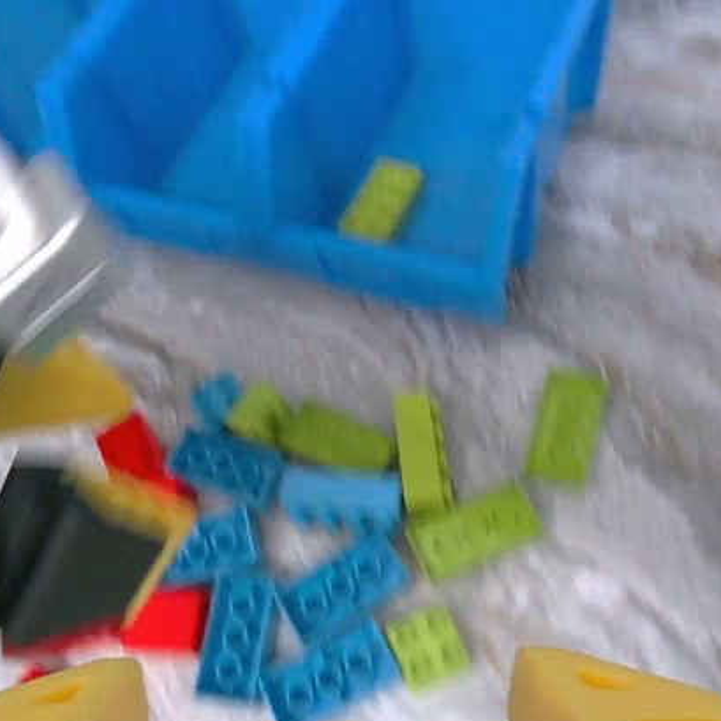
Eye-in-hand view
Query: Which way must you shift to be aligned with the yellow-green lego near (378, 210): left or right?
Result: The answer is right.
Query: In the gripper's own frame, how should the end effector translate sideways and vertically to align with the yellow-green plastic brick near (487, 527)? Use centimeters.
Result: Go 8.6 centimeters to the right and 12.7 centimeters down.
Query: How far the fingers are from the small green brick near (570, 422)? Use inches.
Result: 12.1 inches from the fingertips.
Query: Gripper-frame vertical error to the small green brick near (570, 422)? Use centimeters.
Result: The up/down move of the end effector in its own frame that lines it up with the small green brick near (570, 422) is 8.4 centimeters down.
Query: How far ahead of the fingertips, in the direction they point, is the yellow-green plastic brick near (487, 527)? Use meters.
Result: 0.227 meters or so.
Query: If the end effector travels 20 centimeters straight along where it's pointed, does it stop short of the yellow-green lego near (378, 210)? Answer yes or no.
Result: Yes.
